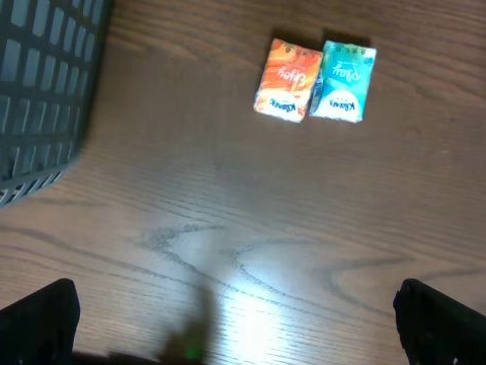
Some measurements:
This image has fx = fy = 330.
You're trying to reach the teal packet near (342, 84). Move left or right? right
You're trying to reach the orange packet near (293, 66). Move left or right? right
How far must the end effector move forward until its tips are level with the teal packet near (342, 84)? 10.4 inches
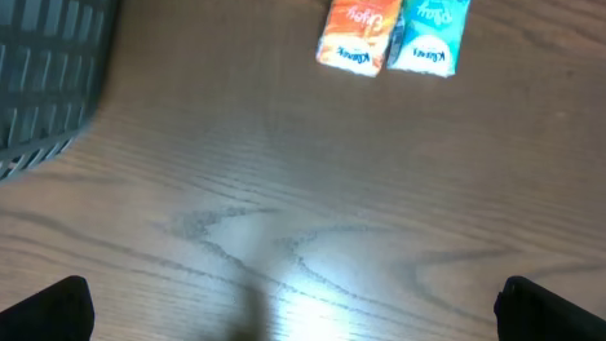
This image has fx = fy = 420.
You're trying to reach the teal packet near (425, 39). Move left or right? right
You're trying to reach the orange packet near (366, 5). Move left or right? right
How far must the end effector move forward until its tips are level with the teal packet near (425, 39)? 10.3 inches
